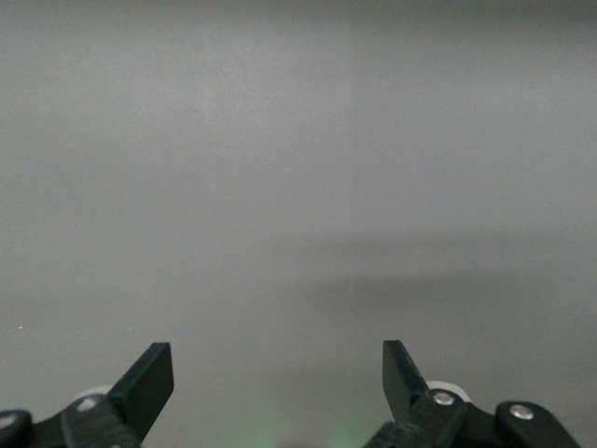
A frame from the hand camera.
- What depth does the camera see the spot at pixel x=427, y=326 at? Answer in millimeters. Tell me briefly.
- Depth: 617 millimetres.
- What depth does the camera see the spot at pixel x=388, y=184 at? Answer in millimeters. Tell me briefly.
- Depth: 567 millimetres.
- What depth does the camera see the spot at pixel x=373, y=178 at? Answer in millimeters. Tell me briefly.
- Depth: 565 millimetres.
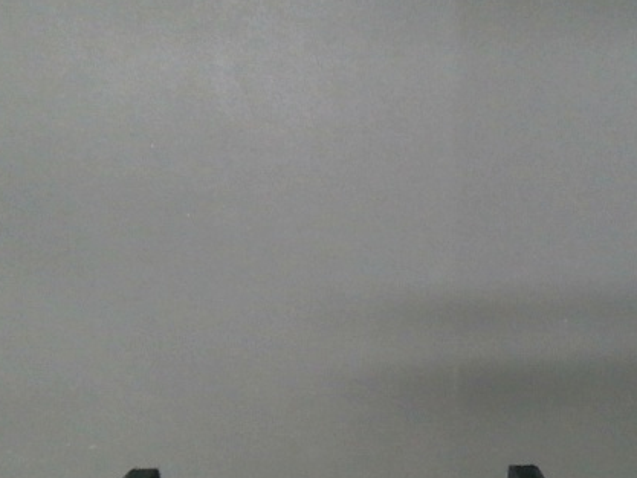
- What depth does the camera see the spot at pixel x=28, y=449 at? Answer in millimeters. Tell me briefly.
- Depth: 635 millimetres.
- What depth does the camera see the spot at pixel x=228, y=335 at? Answer in millimeters. Tell me briefly.
- Depth: 597 millimetres.
- What depth does the camera see the spot at pixel x=481, y=439 at? Answer in millimeters. Tell me briefly.
- Depth: 589 millimetres.
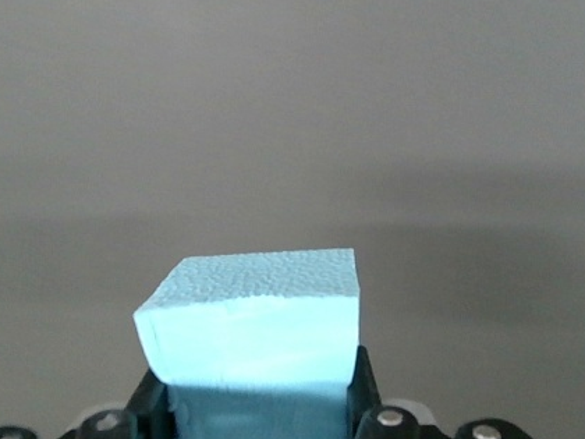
- What depth does the camera see the spot at pixel x=336, y=404 at? Answer in millimeters. Tell me briefly.
- Depth: 142 millimetres.
- What depth does the camera see the spot at pixel x=429, y=232 at? Answer in millimeters. Tell me briefly.
- Depth: 398 millimetres.
- What depth does the camera see the spot at pixel x=426, y=392 at? Answer in millimeters. Tell me briefly.
- Depth: 437 millimetres.
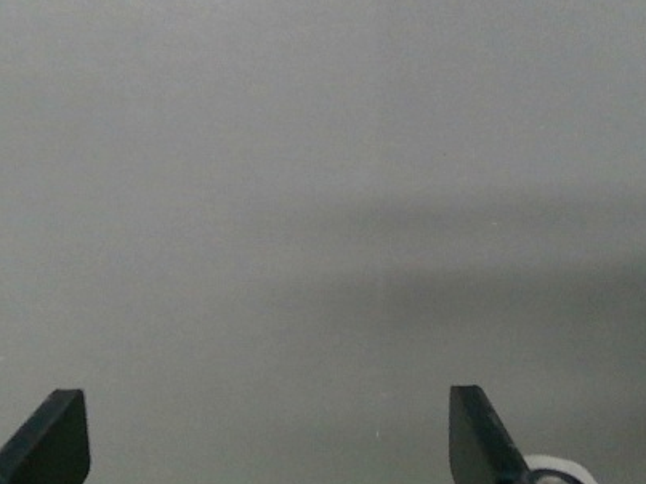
- What depth does the camera see the spot at pixel x=153, y=42 at? Answer in millimeters. Tell me briefly.
- Depth: 535 millimetres.
- What depth does the camera see the spot at pixel x=483, y=72 at? Answer in millimeters. Tell me briefly.
- Depth: 556 millimetres.
- What depth does the camera see the spot at pixel x=207, y=71 at? Answer in millimeters. Tell me briefly.
- Depth: 545 millimetres.
